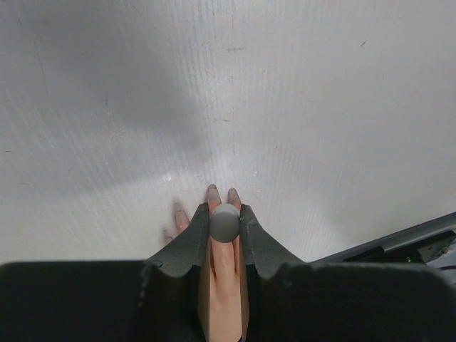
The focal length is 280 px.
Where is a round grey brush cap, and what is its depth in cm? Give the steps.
Location: (225, 224)
Opposite edges: (224, 204), (224, 243)
Apparent size = 243 - 204 = 39 px
Actual size ≈ 1.8 cm
Distance from the camera = focal length × actual size / apparent size = 280 × 1.8 / 39 = 12.9 cm
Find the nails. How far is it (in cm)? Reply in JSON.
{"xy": [212, 192], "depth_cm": 20.8}
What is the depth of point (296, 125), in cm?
19.6
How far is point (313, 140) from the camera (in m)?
0.211
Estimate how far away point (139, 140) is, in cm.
16.4
